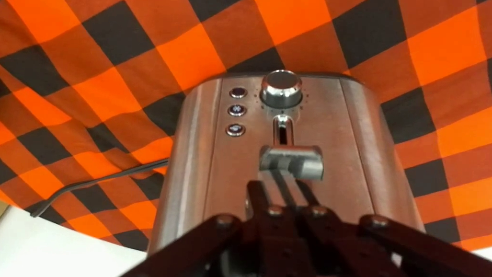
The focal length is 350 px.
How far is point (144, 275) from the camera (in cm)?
9.5
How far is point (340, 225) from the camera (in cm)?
12.1
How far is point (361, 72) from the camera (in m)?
0.26
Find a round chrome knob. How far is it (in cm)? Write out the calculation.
Location: (281, 88)
Edge pixels: (261, 89), (301, 89)
Size in pixels = 301 - 261 = 40 px
Physical size ≈ 2.5 cm
Distance from the camera = focal length · physical size / size in pixels = 350 · 2.5 / 40 = 21.9 cm
